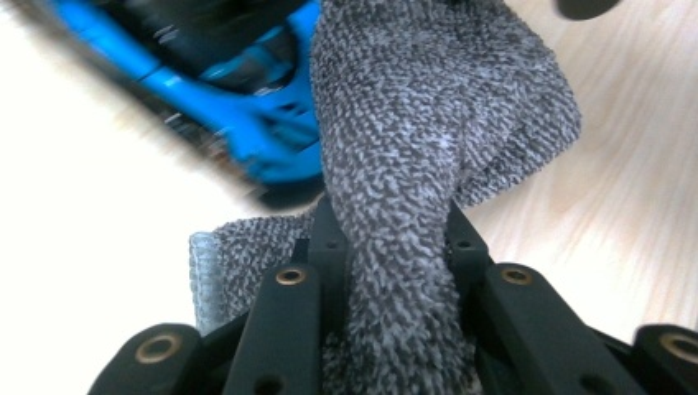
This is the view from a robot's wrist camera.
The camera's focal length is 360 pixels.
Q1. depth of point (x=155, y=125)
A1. 4.8 inches

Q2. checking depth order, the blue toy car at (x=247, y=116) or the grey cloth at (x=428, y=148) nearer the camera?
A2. the grey cloth

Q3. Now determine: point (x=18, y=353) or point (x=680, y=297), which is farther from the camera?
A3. point (x=680, y=297)

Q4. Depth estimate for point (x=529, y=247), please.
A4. 5.6 inches

